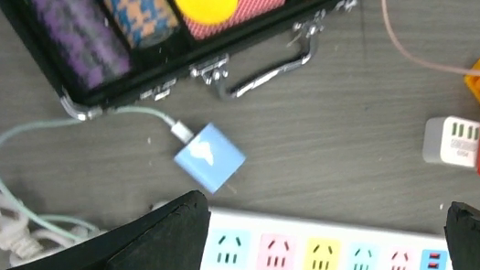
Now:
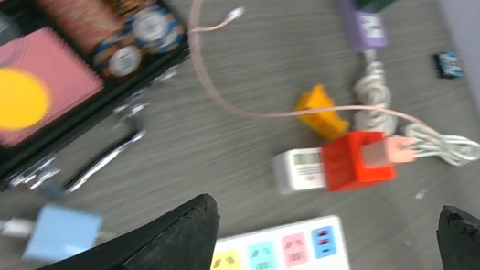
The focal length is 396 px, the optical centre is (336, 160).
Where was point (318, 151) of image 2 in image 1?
[478, 127]
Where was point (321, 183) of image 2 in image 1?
[471, 162]
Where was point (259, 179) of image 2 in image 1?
[406, 139]
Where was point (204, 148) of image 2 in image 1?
[362, 90]
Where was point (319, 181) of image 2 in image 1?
[470, 160]
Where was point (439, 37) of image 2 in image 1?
out of view
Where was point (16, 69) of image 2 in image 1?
out of view
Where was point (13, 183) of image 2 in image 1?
[192, 73]
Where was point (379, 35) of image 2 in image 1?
out of view
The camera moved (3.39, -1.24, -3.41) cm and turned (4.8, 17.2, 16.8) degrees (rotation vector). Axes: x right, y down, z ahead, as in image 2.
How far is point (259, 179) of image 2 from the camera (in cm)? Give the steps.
Match in image 1: (406, 139)
Lens distortion: small
With the camera's turn undone = (406, 139) rotated by (-4.8, -17.2, -16.8) degrees = (284, 170)
Shift in x = 284 − 259 = 25 px
Pixels from centre = 284 − 336 = -52 px
Depth = (focal length × move right − pixels from centre × move ahead) / shift = (396 × 3.39 − (-52) × (-3.41)) / 25 = (1342.44 − 177.32) / 25 = 1165.12 / 25 = 46.6 cm
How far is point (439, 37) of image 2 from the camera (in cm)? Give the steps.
Match in image 1: out of view, so can't triangulate
Depth by eye ≈ 79.3 cm
